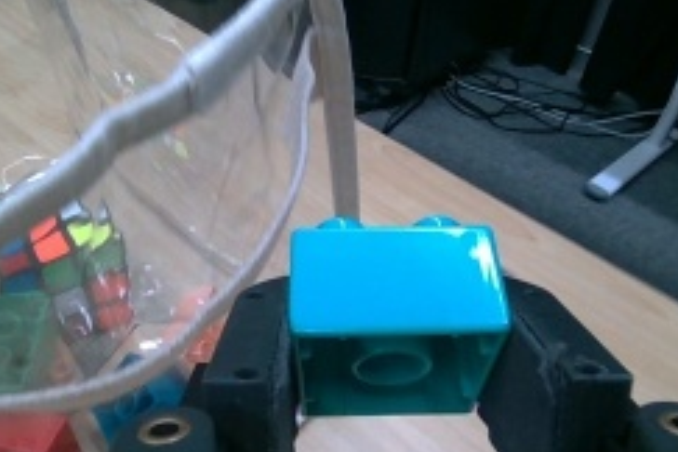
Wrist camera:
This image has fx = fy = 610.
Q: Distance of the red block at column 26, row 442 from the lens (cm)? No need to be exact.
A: 23
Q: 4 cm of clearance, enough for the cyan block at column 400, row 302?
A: Yes
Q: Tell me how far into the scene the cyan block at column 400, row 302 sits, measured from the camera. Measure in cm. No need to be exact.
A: 8
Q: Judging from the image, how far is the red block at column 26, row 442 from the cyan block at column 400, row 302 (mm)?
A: 211
